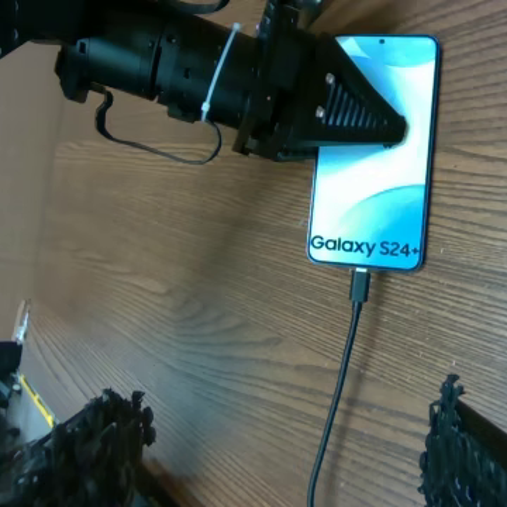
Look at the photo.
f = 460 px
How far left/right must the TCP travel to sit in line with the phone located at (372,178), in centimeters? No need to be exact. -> right: 6cm
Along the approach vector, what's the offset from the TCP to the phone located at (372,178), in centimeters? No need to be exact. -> 23cm
